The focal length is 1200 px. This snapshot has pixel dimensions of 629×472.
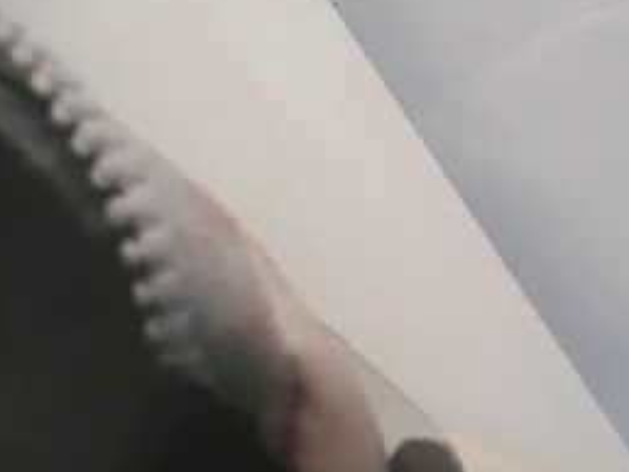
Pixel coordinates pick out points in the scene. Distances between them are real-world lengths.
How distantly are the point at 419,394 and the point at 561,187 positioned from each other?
165 millimetres

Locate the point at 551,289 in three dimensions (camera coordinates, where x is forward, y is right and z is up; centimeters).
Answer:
(67.0, 13.2, -3.0)

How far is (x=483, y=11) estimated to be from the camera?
629 millimetres

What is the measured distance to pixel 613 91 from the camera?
60.6 centimetres

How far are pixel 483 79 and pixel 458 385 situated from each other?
177 mm

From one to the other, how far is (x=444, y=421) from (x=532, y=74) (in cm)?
19.6

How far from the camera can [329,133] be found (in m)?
0.577

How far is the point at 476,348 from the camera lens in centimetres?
57.9

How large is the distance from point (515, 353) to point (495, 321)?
1.8 centimetres

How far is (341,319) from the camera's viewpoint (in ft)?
1.725

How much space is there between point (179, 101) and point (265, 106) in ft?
0.167

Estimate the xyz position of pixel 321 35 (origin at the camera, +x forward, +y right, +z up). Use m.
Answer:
(0.607, 0.004, 0.101)

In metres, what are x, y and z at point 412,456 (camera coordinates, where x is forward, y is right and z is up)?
(0.112, 0.009, -0.021)

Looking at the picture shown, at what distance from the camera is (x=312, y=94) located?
1.909 ft

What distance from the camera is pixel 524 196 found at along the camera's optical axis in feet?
2.155

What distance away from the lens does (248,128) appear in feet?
1.777

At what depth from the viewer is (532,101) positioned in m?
0.633
